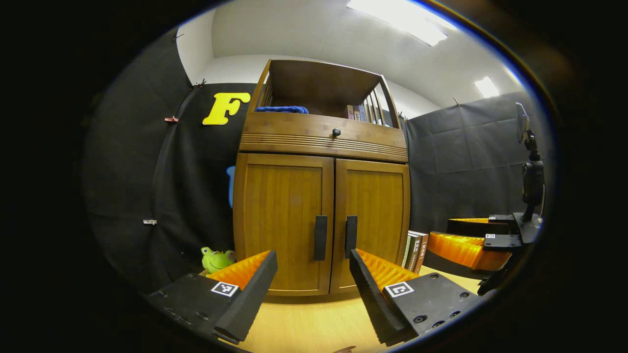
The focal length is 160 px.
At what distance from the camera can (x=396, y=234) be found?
0.451 meters

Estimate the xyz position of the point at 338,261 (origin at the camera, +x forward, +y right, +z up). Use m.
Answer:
(0.417, 0.081, -0.290)

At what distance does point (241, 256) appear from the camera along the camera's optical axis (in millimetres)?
367

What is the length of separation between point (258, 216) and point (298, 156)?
219 mm

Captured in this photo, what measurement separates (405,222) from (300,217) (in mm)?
358

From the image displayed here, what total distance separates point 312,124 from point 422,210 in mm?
1170

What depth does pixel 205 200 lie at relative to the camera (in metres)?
0.759

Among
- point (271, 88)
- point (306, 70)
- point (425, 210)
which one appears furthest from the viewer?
point (425, 210)

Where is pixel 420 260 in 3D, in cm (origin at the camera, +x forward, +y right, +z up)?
(49.3, 48.9, -42.5)

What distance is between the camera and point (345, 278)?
415 mm

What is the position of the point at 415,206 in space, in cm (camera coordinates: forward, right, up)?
(109.6, 86.3, -26.6)

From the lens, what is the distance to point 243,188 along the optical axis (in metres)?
0.397

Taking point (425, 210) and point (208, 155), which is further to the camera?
point (425, 210)

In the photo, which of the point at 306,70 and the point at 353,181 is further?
the point at 306,70

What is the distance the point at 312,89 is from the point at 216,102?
689 mm

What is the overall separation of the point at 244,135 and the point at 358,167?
36.1 cm

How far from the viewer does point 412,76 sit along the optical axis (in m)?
1.353

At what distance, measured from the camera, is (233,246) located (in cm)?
78.2

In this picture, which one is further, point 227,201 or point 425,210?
point 425,210

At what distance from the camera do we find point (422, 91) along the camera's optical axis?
156.8cm

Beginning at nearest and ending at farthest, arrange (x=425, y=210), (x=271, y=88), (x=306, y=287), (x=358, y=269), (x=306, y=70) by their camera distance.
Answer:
(x=358, y=269) → (x=306, y=287) → (x=306, y=70) → (x=271, y=88) → (x=425, y=210)

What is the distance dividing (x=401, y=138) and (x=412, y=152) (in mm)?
931

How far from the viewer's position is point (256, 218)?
0.396m
